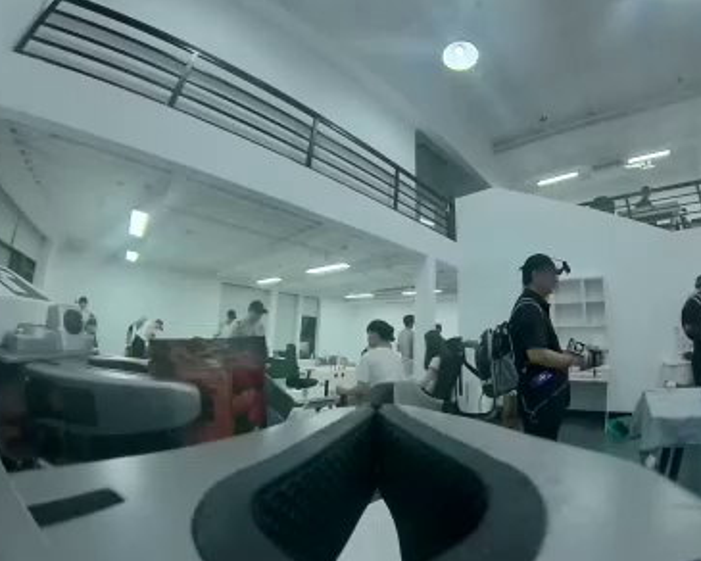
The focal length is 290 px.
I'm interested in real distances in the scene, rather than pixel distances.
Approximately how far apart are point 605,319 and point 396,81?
552.4 cm

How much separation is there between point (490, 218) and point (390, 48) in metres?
3.640

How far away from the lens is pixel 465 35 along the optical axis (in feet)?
12.999

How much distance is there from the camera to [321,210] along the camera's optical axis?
3412 mm

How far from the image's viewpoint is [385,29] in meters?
3.984

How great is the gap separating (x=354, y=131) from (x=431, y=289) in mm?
2845

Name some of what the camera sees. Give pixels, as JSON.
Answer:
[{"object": "tea bag", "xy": [214, 387]}]

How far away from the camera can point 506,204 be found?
4658 millimetres

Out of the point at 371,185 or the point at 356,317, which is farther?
the point at 356,317

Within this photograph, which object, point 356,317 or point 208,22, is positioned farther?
point 356,317

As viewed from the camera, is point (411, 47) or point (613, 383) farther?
point (411, 47)

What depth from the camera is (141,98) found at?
7.125 ft

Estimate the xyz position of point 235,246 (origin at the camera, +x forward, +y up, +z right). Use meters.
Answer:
(5.208, 0.604, -2.141)

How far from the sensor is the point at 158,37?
7.678 ft

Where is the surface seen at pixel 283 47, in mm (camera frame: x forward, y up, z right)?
(3516, 3424, -1059)

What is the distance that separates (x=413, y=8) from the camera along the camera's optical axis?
359.8 cm

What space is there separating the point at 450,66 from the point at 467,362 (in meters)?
4.582

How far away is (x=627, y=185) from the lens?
6.549 meters
